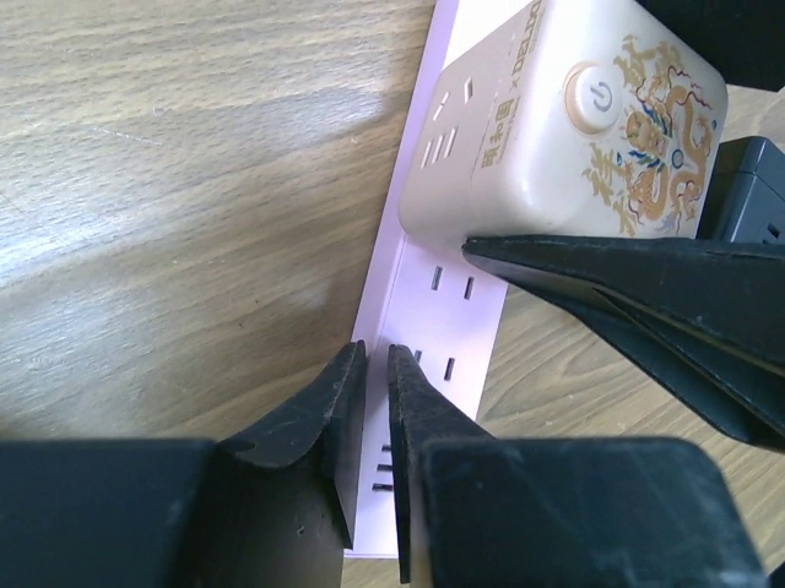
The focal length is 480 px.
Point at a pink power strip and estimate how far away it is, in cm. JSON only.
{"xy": [429, 303], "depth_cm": 15.5}
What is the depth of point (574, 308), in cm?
10.5
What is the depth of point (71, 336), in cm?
13.9
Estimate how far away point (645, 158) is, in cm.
10.1
